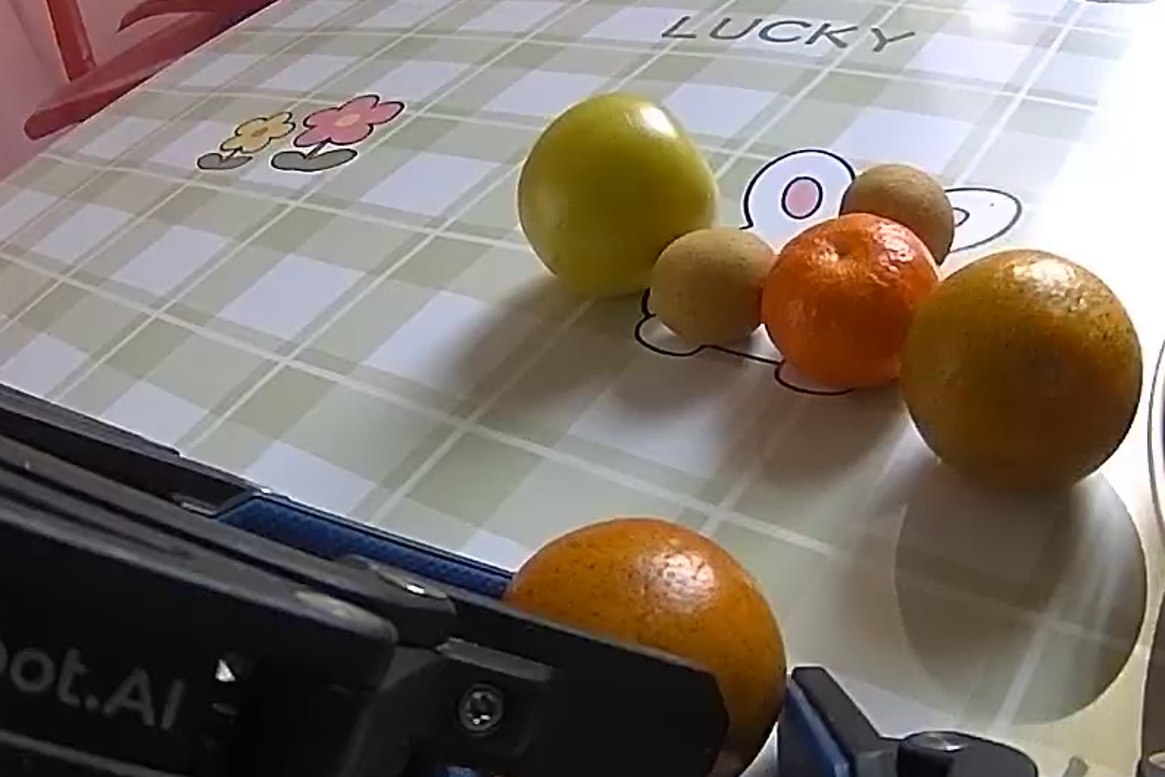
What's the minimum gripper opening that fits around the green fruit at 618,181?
I'd estimate 44 millimetres.
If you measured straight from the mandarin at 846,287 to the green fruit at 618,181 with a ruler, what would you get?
Around 61 millimetres.
